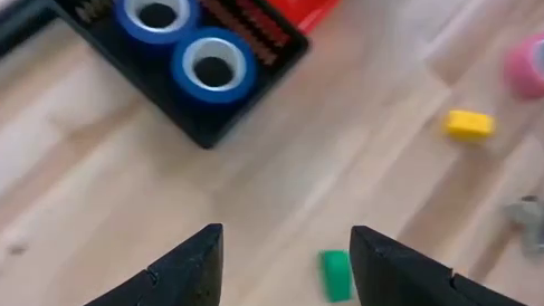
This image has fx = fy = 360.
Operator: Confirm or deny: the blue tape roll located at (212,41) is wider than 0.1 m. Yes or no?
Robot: no
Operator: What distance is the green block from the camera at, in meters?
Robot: ~0.274 m
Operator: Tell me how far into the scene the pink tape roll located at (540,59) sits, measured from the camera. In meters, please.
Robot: ~0.347 m
